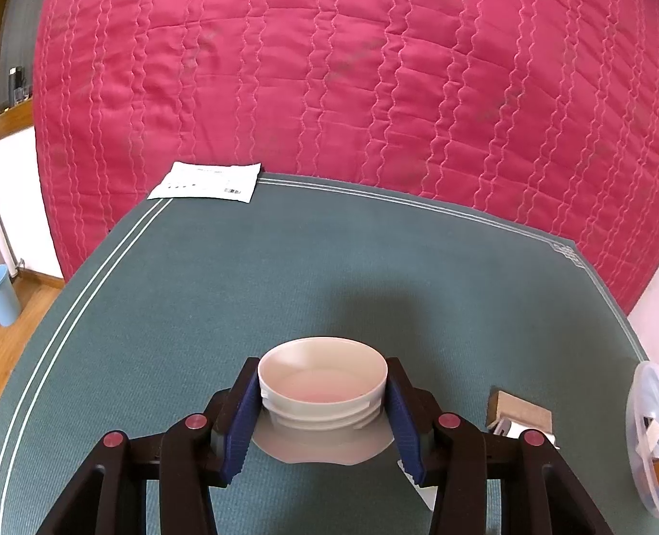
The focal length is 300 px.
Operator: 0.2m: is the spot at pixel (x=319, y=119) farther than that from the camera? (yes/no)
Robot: Yes.
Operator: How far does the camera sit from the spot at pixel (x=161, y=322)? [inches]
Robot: Depth: 8.0in.
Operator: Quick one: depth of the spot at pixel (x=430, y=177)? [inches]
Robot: It's 17.5in away.
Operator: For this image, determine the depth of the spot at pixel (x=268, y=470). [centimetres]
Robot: Maybe 13.6cm.
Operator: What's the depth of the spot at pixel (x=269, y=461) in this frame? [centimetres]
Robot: Approximately 14.1cm.
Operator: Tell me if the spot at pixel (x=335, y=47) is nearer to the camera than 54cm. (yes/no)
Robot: Yes.
